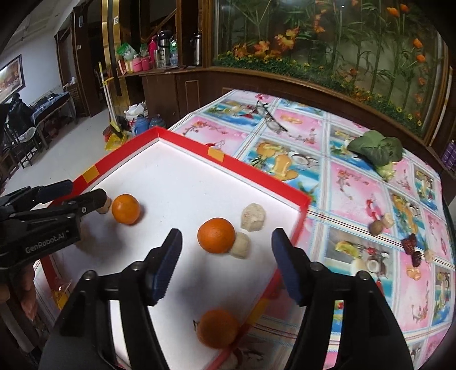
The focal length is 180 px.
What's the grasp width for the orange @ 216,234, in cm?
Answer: 3.2 cm
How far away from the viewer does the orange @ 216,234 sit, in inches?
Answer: 5.4 in
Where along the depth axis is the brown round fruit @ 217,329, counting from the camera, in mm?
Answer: 88 mm
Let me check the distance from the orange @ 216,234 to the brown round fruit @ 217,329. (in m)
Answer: 0.075 m
